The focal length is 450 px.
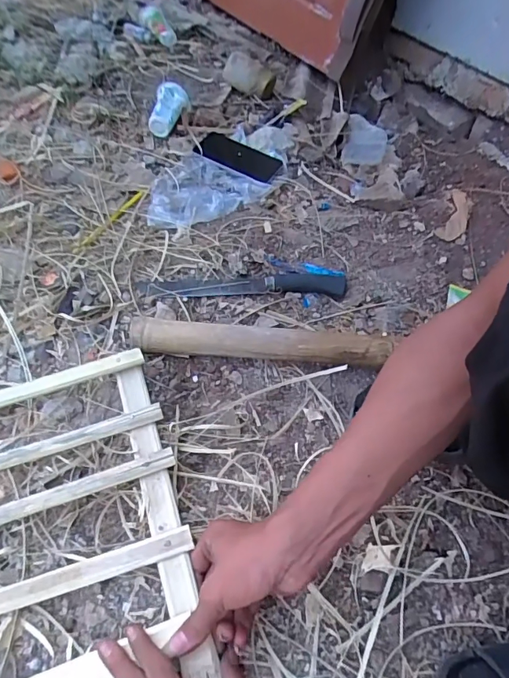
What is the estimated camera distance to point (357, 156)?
0.91 metres

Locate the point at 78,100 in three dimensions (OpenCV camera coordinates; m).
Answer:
(-0.345, -0.469, 0.892)

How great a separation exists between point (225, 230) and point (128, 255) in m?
0.16

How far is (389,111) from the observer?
42.61 inches

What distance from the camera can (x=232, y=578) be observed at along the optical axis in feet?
1.12

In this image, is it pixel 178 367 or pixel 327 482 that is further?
pixel 178 367

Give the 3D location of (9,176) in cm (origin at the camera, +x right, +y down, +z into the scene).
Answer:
(-41.2, -27.4, 76.1)

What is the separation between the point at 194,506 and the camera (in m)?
0.46

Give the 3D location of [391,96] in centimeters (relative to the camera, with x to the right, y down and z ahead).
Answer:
(33.7, -59.8, 111.6)

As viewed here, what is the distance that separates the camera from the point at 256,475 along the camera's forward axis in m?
0.48

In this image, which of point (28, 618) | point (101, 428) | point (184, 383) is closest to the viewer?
point (28, 618)

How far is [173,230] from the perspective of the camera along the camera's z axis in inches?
28.02

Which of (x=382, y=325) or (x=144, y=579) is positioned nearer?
(x=144, y=579)

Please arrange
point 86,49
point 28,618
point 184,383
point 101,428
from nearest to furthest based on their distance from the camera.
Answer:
point 28,618, point 101,428, point 184,383, point 86,49

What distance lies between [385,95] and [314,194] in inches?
20.17

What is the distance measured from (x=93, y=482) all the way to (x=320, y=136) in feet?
2.63

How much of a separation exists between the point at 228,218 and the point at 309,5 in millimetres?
757

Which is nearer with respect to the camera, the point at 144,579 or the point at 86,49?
the point at 144,579

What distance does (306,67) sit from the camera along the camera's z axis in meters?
1.07

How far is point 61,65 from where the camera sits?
0.96 m

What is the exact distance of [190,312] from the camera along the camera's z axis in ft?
2.03

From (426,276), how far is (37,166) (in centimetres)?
67.7

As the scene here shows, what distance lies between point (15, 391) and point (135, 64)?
857mm
